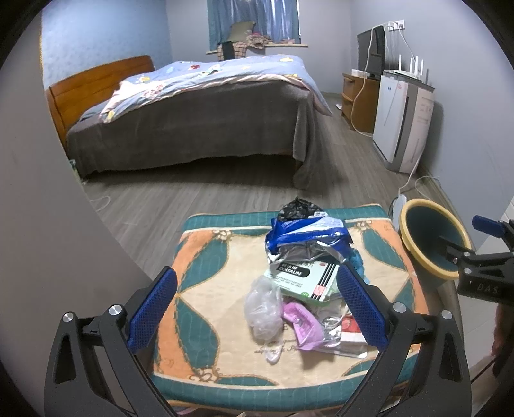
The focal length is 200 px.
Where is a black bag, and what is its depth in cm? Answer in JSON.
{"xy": [297, 208], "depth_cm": 43.1}
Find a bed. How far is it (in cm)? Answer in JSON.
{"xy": [199, 121], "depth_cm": 84.7}
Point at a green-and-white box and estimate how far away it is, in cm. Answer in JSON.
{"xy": [302, 275], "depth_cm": 31.2}
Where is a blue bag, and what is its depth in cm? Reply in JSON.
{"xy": [305, 232], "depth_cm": 32.5}
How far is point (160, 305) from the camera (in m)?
0.084
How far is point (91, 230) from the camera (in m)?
0.237
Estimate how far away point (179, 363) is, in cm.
23.6
